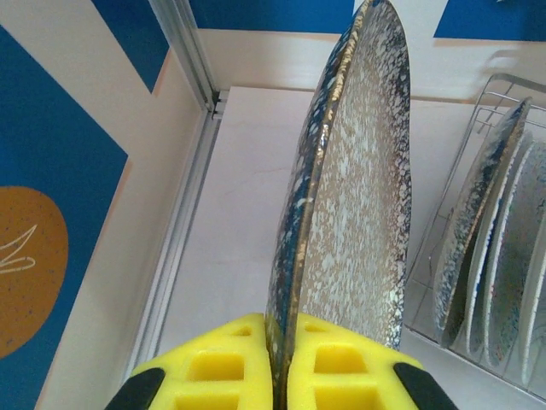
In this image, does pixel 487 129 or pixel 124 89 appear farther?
pixel 487 129

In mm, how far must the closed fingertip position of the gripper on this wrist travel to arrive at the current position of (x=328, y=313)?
61

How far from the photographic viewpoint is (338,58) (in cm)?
8.9

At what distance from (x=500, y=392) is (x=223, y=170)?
514mm

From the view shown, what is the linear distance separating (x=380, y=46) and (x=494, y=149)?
174 millimetres

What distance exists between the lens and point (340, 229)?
0.159 meters

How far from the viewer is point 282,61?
594 mm

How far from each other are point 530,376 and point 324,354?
41.2 cm

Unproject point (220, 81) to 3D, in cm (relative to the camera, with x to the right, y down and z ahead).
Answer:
(-10.6, -24.6, 67.0)

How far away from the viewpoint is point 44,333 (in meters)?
0.357

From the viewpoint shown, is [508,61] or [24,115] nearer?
[24,115]

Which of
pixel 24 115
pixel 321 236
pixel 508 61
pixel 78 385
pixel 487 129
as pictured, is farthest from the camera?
pixel 487 129

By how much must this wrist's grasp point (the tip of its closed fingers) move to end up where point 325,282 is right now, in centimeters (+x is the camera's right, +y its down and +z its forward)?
(2.1, -0.1, 5.1)

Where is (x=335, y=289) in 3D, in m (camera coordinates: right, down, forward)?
(0.029, 0.040, 0.158)

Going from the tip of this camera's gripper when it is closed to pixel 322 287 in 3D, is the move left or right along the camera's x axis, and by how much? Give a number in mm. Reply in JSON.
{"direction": "right", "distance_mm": 19}

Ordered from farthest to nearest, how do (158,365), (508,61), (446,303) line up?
(508,61) > (446,303) > (158,365)

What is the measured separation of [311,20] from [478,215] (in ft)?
1.300

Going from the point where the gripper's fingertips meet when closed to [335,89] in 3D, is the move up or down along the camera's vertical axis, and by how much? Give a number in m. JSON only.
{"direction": "up", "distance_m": 0.063}

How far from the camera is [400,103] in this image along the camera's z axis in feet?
0.665

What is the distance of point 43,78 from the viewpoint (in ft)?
1.044

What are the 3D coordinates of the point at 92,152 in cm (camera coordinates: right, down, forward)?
(-21.5, -6.2, 39.7)

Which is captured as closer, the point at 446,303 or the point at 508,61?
the point at 446,303

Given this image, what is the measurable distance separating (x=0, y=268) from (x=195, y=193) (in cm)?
32.8

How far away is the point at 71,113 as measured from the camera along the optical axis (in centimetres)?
35.6

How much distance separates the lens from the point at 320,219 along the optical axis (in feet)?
0.440

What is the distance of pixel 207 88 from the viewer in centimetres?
66.1

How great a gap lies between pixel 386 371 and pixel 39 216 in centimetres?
37.3
